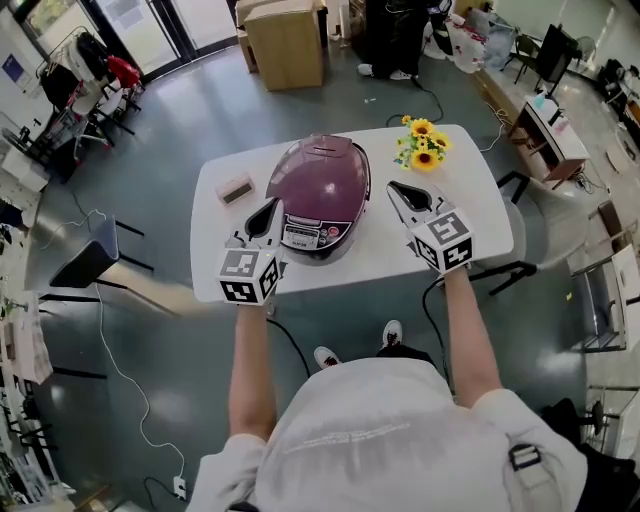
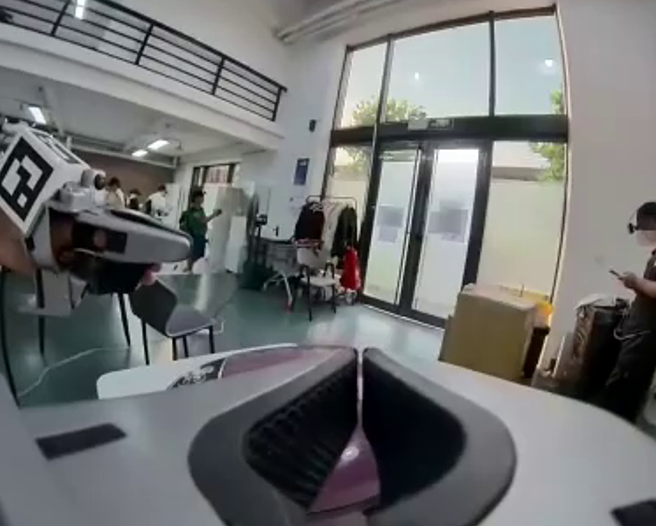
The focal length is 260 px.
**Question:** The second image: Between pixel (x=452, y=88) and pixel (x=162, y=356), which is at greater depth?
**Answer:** The farther one is pixel (x=452, y=88).

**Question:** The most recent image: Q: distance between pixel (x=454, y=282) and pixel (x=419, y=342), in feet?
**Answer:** That's roughly 2.9 feet.

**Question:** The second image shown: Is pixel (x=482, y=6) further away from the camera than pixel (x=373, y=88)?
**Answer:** No.

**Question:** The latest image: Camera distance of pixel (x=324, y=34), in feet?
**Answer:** It's 12.8 feet away.

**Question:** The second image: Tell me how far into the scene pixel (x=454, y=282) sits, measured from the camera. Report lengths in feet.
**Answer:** I'd estimate 10.2 feet.

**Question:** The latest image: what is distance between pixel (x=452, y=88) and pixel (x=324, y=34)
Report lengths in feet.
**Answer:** approx 9.2 feet

